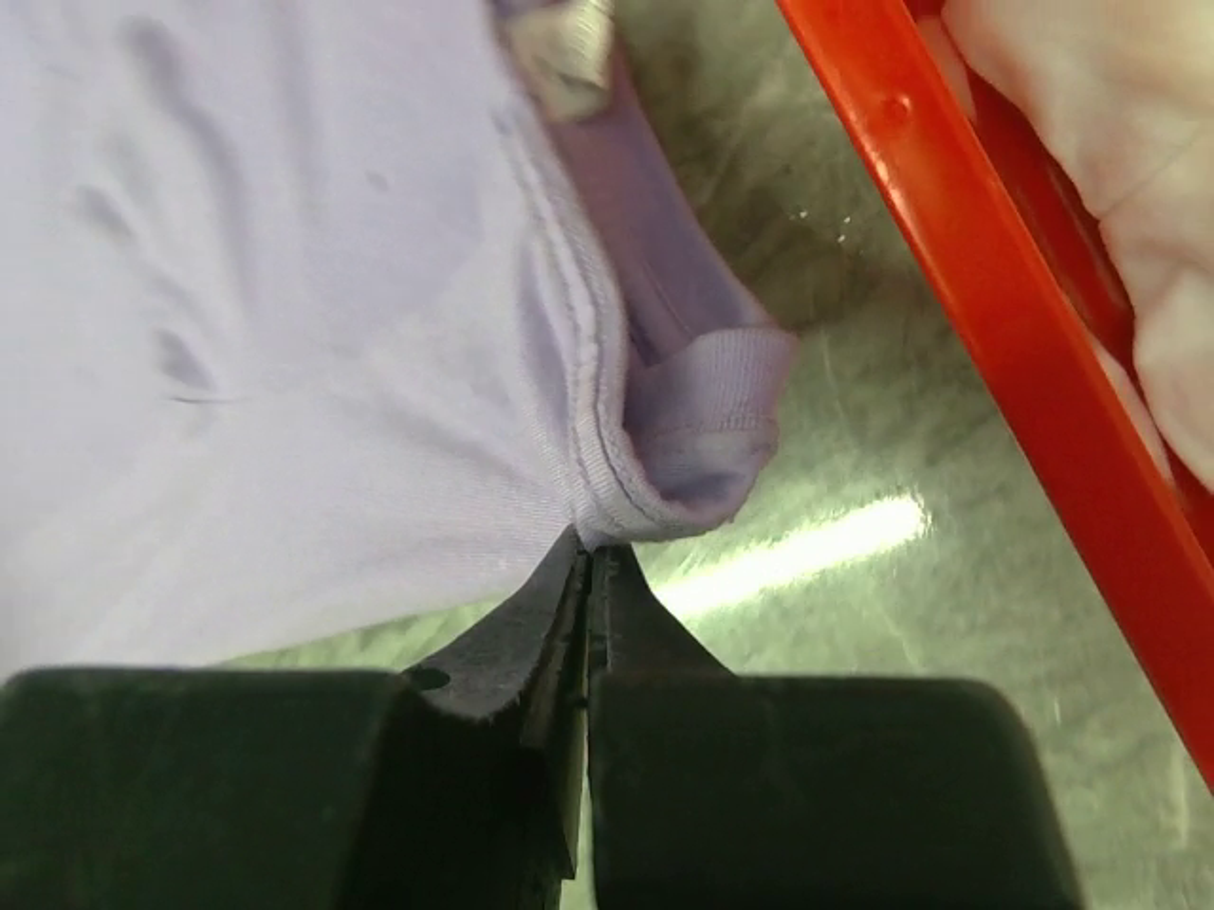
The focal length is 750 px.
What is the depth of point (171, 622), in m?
0.354
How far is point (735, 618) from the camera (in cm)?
22.6
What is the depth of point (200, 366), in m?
0.305
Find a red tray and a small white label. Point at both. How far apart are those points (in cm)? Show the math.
Red tray: at (987, 323), depth: about 10.4 cm
Small white label: at (566, 54), depth: about 18.9 cm
Difference in the image plane: about 10.6 cm
Depth difference = 18.9 - 10.4 = 8.5 cm
Straight-line distance = sqrt(difference in the image plane^2 + depth difference^2) = sqrt(10.6^2 + 8.5^2) = 13.6 cm
